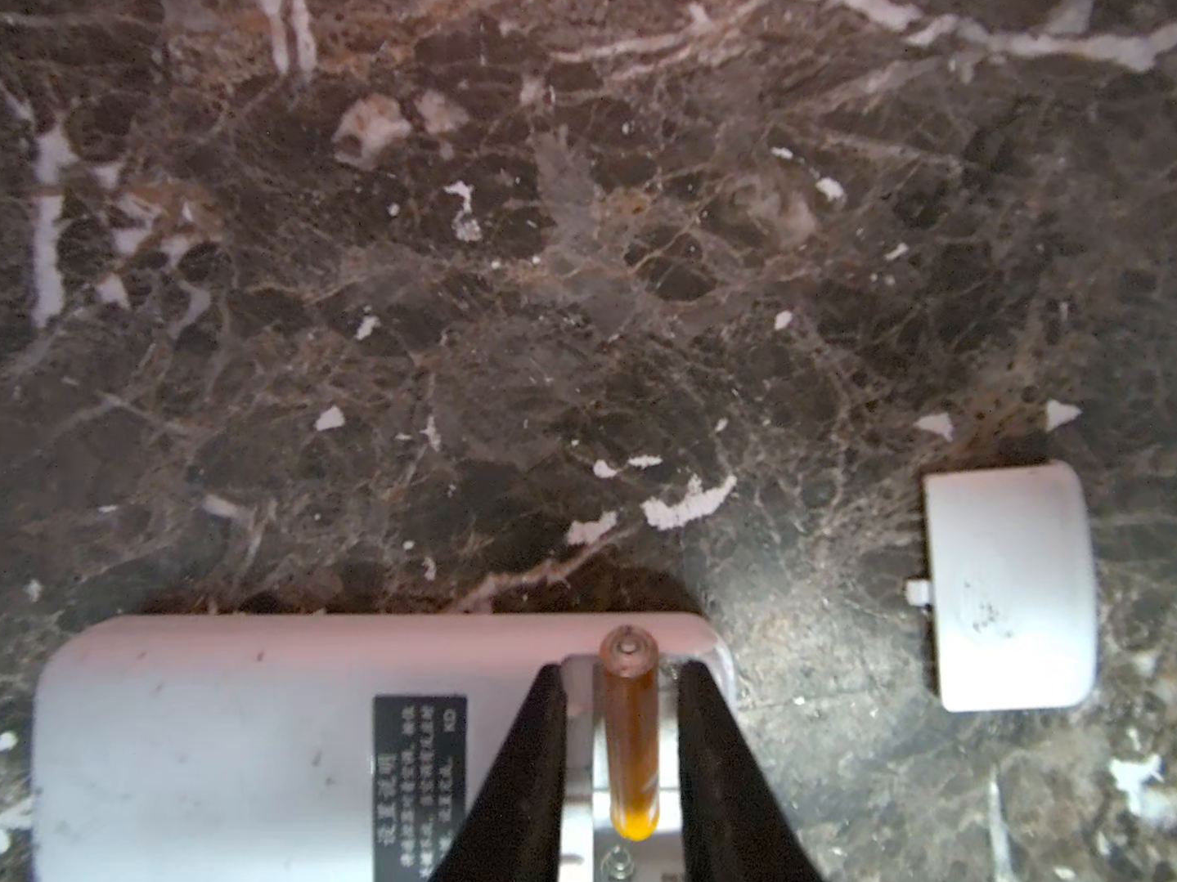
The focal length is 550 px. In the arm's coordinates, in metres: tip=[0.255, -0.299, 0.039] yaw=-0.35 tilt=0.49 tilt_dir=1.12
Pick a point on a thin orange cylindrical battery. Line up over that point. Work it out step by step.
Thin orange cylindrical battery: at (630, 655)
Going straight down, the gripper lands at: (610, 692)
Offset right in the picture ≈ 0.003 m
Offset up in the picture ≈ 0.005 m
Picture right, in the arm's axes = (cos(yaw), sin(yaw)) = (cos(-0.35), sin(-0.35)) = (0.939, -0.343)
Picture up, in the arm's axes = (-sin(yaw), cos(yaw)) = (0.343, 0.939)
Move = offset right × picture right + offset up × picture up = 0.003 × (0.939, -0.343) + 0.005 × (0.343, 0.939) = (0.005, 0.004) m
Target = tip + move = (0.255, -0.299) + (0.005, 0.004) = (0.260, -0.295) m
Length of the move = √(0.005² + 0.004²) = 0.006 m
Already lined up (within 0.02 m)? 0.006 < 0.02, so yes
